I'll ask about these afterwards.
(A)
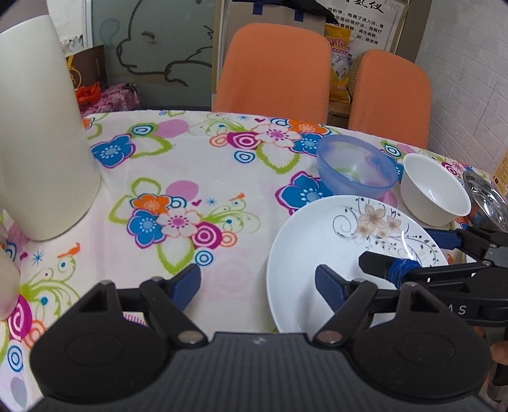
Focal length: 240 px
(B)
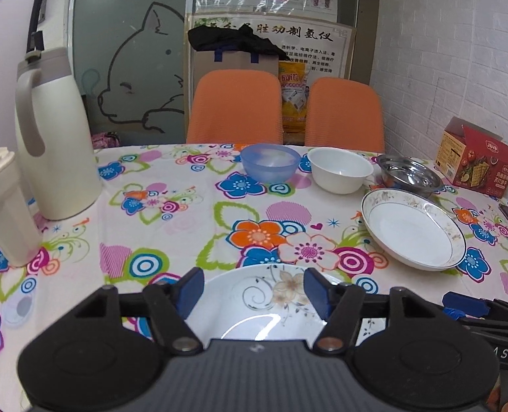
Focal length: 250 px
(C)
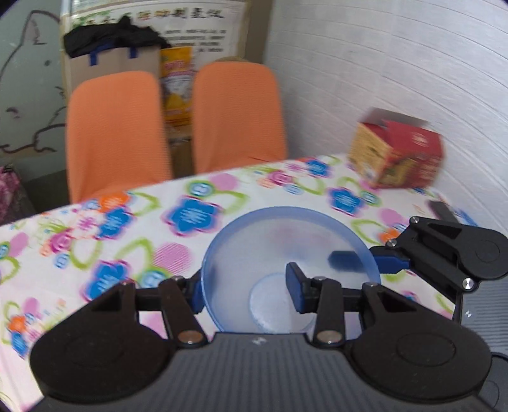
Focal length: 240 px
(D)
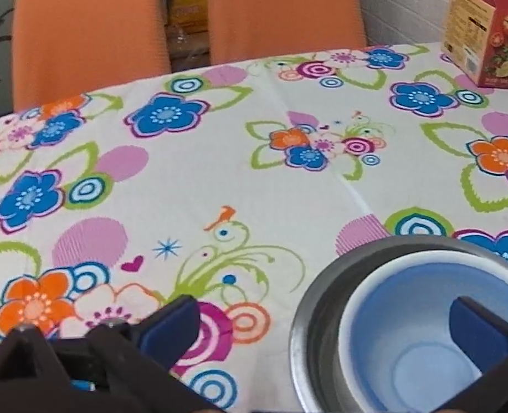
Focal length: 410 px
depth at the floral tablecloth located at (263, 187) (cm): 32.8
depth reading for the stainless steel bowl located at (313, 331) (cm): 18.8
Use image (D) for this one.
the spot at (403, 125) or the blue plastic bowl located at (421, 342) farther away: spot at (403, 125)
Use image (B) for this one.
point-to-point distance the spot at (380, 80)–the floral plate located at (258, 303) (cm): 139.9
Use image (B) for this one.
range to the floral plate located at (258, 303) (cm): 20.6
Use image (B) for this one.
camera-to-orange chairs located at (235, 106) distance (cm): 88.3
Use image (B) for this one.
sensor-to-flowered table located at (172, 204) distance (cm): 34.4
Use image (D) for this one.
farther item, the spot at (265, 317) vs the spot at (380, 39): spot at (380, 39)
